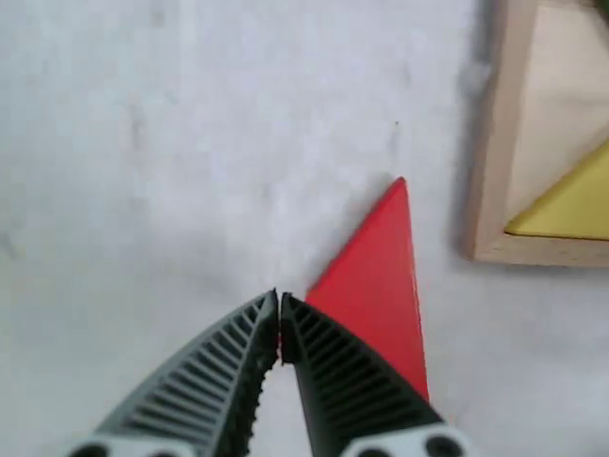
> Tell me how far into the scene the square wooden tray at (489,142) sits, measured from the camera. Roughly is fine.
14 centimeters
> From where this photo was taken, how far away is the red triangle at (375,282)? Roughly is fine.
14 centimeters
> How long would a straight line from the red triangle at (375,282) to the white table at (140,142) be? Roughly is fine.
9 centimeters
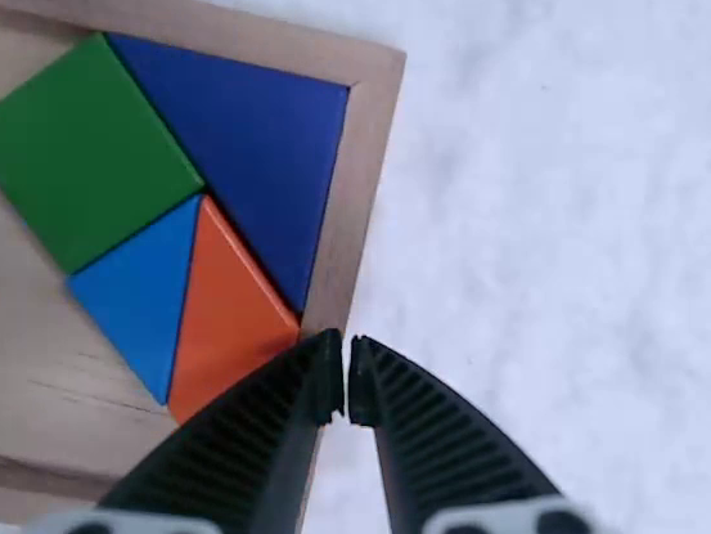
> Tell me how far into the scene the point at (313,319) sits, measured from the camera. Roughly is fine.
12 centimeters
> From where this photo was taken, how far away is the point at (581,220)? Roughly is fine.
13 centimeters
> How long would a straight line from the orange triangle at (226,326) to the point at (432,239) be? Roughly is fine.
5 centimeters
